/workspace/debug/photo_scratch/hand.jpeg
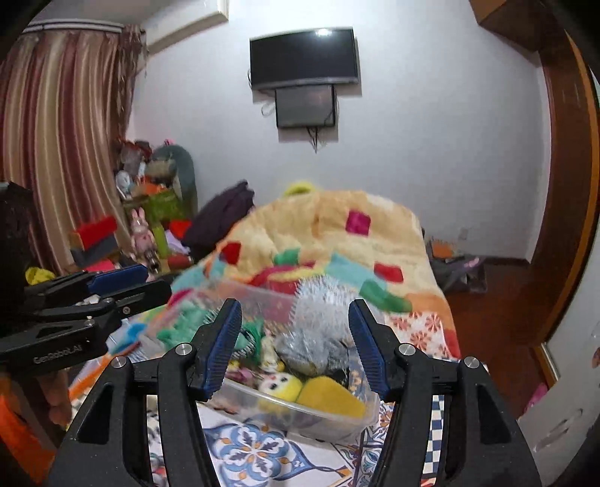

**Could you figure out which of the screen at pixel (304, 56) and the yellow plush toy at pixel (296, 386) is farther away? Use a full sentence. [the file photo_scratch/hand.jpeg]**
Seen from the camera, of the screen at pixel (304, 56) and the yellow plush toy at pixel (296, 386) the further one is the screen.

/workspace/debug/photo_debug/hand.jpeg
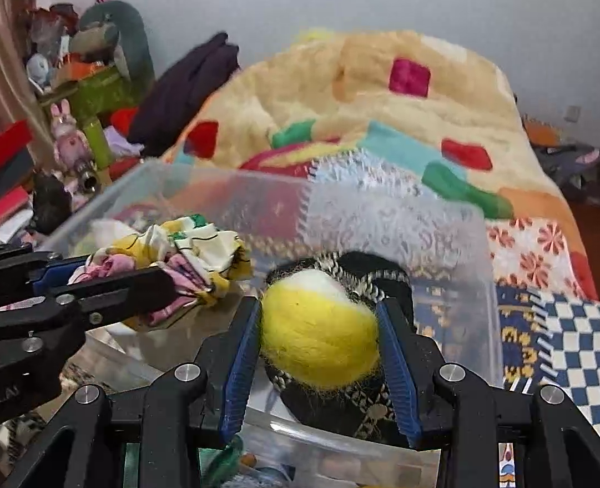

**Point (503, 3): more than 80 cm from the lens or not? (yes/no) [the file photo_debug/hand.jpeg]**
Yes.

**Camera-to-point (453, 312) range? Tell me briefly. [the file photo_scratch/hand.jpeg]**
Point (453, 312) appears at a camera distance of 108.1 cm.

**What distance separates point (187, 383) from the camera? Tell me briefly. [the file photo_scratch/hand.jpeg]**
The image puts point (187, 383) at a depth of 6.3 cm.

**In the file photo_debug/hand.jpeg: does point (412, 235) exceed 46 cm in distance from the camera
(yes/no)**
No.

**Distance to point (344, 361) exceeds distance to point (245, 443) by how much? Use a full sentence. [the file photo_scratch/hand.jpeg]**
The distance from the camera to point (344, 361) minus the distance to point (245, 443) comes out to 6.8 cm.

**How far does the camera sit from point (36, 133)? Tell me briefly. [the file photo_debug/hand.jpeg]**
Point (36, 133) lies at roughly 130.1 cm from the camera.

